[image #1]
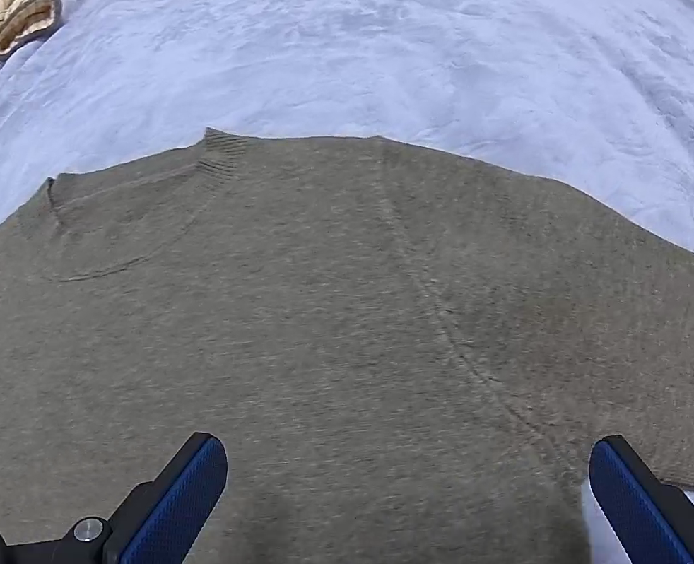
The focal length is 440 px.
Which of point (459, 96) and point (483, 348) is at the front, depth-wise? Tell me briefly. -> Looks like point (483, 348).
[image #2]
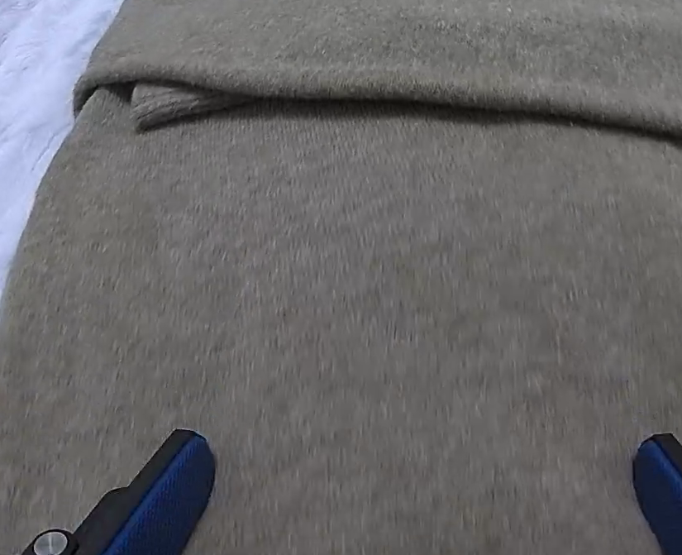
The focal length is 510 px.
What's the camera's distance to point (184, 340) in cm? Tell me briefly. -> 12.5 centimeters from the camera.
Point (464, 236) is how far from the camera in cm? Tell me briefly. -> Around 13.1 centimeters.
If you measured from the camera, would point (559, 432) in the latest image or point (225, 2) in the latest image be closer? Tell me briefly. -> Point (559, 432) in the latest image sits closer.
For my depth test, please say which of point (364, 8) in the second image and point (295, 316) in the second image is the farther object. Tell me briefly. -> I'd go with point (364, 8) in the second image.
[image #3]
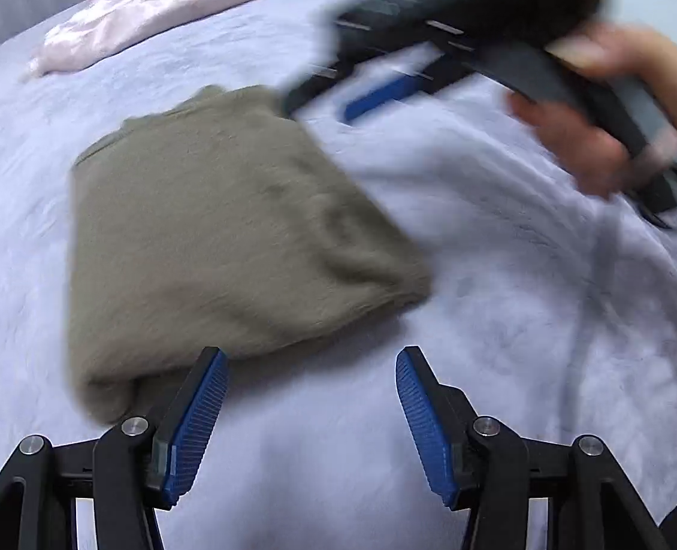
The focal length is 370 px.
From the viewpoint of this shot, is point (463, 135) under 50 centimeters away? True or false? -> True
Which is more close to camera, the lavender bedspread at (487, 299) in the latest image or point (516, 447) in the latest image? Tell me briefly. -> Pretty sure it's point (516, 447) in the latest image.
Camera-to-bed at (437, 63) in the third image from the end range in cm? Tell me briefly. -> Maybe 28.1 centimeters.
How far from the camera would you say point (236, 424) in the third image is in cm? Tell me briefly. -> 18.0 centimeters or so.
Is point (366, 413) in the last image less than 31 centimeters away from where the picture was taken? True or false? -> True
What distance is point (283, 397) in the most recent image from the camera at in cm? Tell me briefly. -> The depth is 18.7 centimeters.
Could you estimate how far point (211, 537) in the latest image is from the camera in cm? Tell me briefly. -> Point (211, 537) in the latest image sits about 14.8 centimeters away.
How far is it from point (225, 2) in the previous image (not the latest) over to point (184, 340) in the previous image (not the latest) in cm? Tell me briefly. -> It's about 19.1 centimeters.
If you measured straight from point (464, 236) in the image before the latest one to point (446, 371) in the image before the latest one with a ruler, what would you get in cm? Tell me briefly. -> Just about 3.8 centimeters.
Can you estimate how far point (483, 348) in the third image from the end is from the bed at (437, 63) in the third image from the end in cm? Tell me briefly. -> I get 21.7 centimeters.
